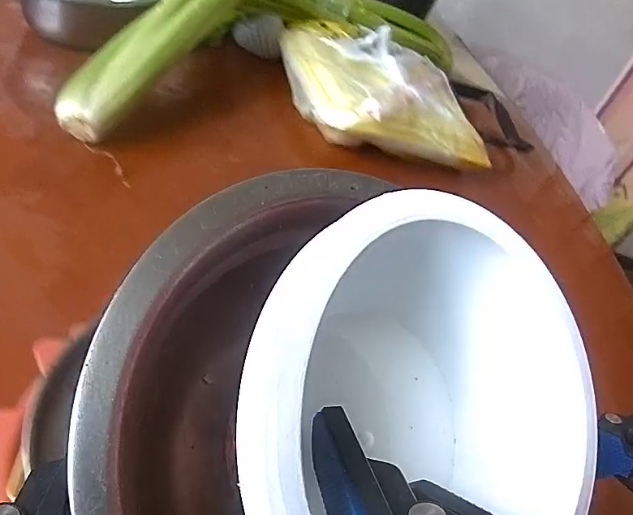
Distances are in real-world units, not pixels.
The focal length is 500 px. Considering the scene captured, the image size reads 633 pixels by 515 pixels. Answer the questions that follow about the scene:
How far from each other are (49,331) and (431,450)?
0.628ft

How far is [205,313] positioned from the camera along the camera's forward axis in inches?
4.10

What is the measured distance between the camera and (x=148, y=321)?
89 mm

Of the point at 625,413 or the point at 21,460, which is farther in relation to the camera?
the point at 625,413

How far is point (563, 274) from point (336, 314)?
455mm

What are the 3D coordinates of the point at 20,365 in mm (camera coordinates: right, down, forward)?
(-141, 51, 207)

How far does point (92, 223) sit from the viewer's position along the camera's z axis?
0.283m

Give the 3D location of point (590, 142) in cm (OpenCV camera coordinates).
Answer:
(82.8, -34.4, 130.9)

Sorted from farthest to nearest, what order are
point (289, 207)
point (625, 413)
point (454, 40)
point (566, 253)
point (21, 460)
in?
point (454, 40), point (566, 253), point (625, 413), point (21, 460), point (289, 207)

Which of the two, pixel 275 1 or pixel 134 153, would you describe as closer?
pixel 134 153

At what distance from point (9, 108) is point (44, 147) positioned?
0.057 meters

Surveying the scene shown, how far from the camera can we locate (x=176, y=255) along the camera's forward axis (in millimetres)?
97

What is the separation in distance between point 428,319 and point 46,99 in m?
0.343

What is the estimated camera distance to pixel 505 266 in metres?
0.129

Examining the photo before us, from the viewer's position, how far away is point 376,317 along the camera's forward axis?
0.144m

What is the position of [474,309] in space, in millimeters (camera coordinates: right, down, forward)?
(47, 14, 141)

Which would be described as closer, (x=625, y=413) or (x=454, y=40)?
(x=625, y=413)

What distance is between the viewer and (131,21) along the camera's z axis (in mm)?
381

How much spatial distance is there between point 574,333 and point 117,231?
0.253 m

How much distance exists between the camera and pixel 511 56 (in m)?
1.351

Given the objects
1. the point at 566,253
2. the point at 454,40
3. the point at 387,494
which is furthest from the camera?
the point at 454,40

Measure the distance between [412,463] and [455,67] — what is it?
81.6 cm

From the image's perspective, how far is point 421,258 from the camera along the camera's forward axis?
129 mm
